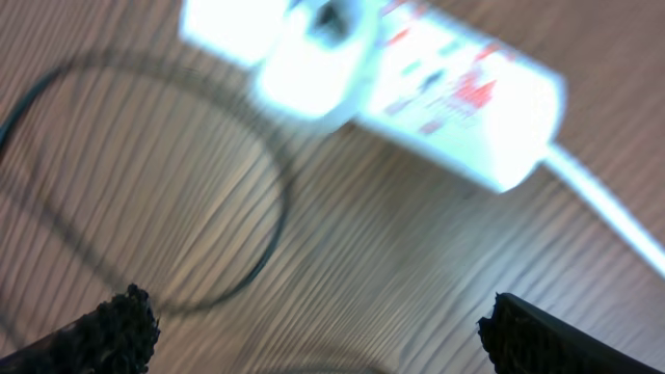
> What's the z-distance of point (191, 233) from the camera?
0.231 m.
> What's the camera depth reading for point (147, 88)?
0.214 m.
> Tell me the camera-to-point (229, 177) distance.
0.222 m.
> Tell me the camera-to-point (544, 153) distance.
0.205 m.
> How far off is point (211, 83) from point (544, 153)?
0.211 m.
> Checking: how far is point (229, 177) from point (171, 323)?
0.120 m.
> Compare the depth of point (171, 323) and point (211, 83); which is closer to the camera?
Point (211, 83).
